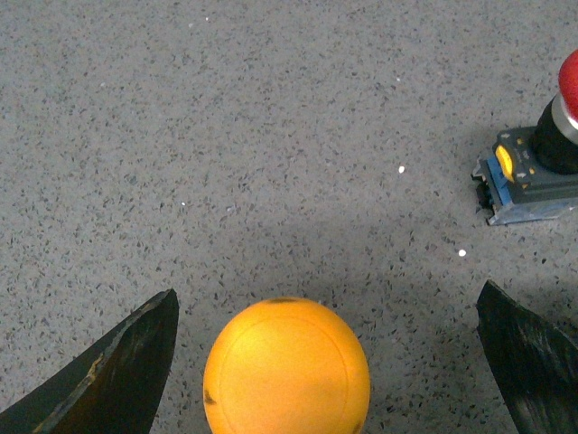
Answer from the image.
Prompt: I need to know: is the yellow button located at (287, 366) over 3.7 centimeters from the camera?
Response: yes

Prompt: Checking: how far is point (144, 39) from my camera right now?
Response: 25.5 centimeters

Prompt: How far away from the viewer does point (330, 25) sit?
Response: 24.5 centimeters

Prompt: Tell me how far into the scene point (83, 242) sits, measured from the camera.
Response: 18.9 centimeters

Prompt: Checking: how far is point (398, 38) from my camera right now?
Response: 23.5 centimeters

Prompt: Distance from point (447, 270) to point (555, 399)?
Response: 9.8 centimeters

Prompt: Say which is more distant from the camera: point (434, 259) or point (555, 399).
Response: point (434, 259)

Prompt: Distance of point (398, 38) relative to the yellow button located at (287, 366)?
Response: 22.9 centimeters

